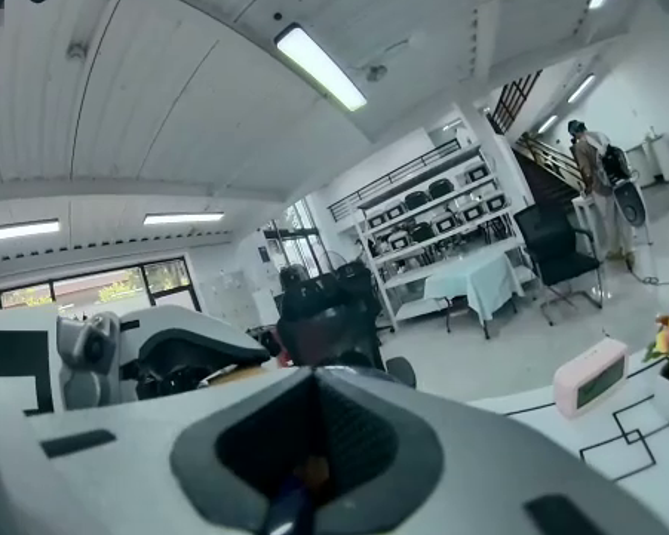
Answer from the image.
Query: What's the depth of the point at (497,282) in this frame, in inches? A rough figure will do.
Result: Maybe 73 in.
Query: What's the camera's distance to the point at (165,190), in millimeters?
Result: Around 2209 mm.
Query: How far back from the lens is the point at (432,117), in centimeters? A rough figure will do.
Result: Depth: 274 cm.
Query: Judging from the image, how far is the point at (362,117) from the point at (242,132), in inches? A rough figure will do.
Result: roughly 63 in
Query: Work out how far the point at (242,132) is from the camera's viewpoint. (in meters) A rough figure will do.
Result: 2.07 m or so.
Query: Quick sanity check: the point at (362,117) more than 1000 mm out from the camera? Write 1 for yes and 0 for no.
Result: 1
